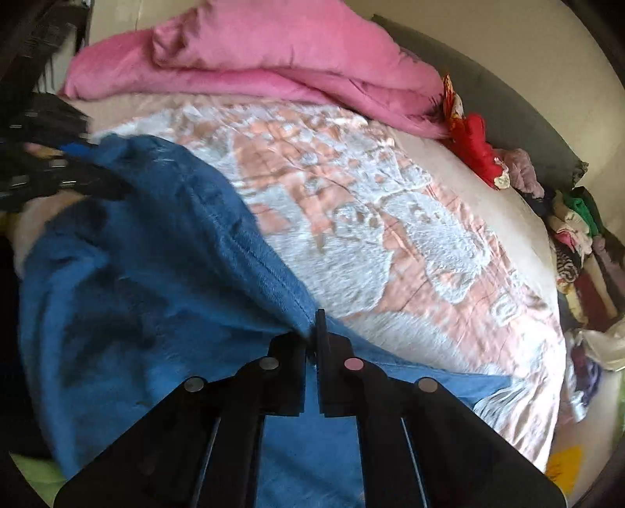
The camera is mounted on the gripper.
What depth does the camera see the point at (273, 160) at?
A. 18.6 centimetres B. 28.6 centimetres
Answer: B.
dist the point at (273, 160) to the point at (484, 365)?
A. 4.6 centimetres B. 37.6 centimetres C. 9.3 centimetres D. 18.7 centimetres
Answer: B.
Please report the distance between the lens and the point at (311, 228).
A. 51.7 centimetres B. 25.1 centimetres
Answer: B.
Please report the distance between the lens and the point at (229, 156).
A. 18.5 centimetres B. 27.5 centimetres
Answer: B.
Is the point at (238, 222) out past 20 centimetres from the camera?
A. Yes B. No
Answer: B.
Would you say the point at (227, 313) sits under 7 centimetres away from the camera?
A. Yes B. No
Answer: B.
